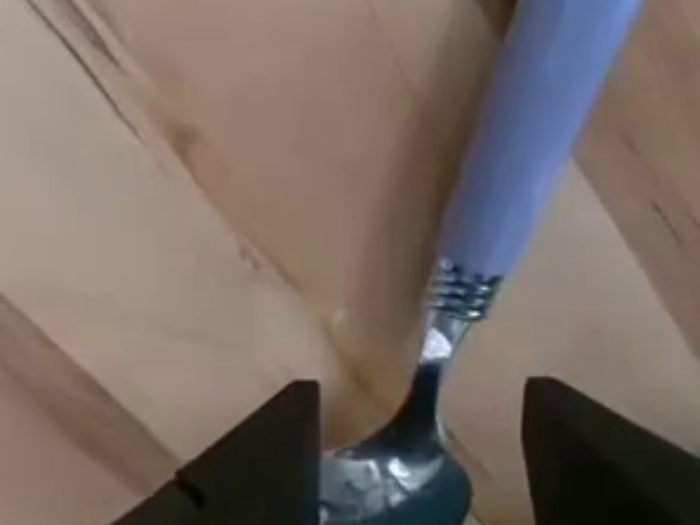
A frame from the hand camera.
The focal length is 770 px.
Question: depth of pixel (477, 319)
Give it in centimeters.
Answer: 12.9 cm

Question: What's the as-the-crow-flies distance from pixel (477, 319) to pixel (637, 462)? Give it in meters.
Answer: 0.054 m

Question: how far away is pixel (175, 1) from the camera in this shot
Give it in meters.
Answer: 0.107 m

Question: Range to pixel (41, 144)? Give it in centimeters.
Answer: 11.6 cm

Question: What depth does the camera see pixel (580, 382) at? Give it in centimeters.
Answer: 13.7 cm

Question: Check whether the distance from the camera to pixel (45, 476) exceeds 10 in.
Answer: no

